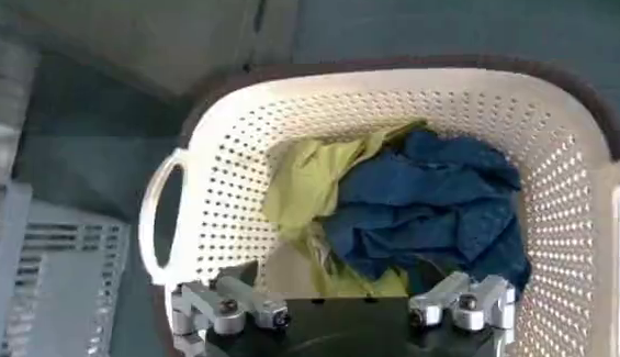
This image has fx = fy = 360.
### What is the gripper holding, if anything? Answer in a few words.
Nothing visible in its grip

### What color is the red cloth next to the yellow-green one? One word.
Blue

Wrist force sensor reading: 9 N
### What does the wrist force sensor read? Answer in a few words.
9 N

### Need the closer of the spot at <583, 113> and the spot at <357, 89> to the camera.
Of the spot at <583, 113> and the spot at <357, 89>, nearest the camera position is the spot at <583, 113>.

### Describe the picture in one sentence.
A robot gripper is over a cream perforated basket containing blue and yellow-green cloth items.

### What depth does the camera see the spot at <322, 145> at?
The spot at <322, 145> is at a depth of 40.0 cm.

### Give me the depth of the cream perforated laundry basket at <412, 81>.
Judging by eye, the cream perforated laundry basket at <412, 81> is 30.6 cm from the camera.

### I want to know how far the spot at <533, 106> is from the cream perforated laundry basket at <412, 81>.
The actual distance between the spot at <533, 106> and the cream perforated laundry basket at <412, 81> is close to 9.9 cm.

